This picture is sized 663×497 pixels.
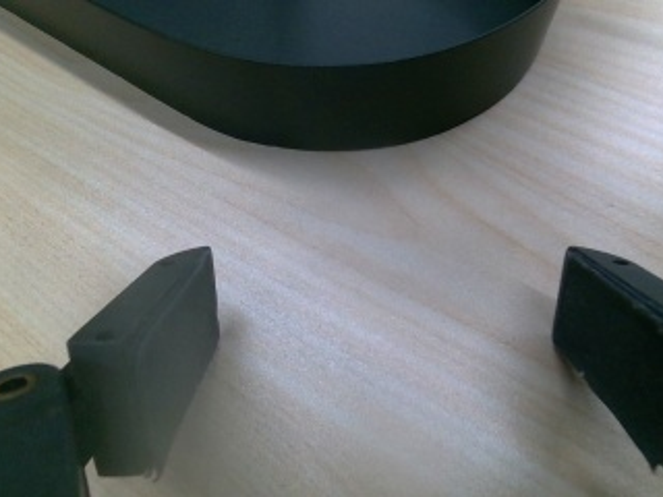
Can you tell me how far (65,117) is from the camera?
0.138 m

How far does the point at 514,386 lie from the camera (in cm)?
9.5

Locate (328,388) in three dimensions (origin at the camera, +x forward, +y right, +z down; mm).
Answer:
(97, -1, 30)

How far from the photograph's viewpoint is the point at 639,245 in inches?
4.38

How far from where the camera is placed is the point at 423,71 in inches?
4.22

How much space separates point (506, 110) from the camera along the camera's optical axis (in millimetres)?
135

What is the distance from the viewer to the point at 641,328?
66mm

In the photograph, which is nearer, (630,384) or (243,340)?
(630,384)

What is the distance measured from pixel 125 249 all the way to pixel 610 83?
15.2 cm

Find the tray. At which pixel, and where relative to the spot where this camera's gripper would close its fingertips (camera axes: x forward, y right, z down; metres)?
(324, 102), offset (0.000, -0.015, -0.043)

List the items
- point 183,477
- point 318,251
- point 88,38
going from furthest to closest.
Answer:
point 88,38, point 318,251, point 183,477

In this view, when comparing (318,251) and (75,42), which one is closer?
(318,251)

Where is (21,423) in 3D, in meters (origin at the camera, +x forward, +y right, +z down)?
(0.051, -0.034, 0.020)

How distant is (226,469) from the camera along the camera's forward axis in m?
0.090

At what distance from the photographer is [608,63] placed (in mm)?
144

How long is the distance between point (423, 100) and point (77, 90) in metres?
0.108

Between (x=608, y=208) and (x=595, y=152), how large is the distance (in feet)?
0.064

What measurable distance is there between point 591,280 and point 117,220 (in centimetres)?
11.1
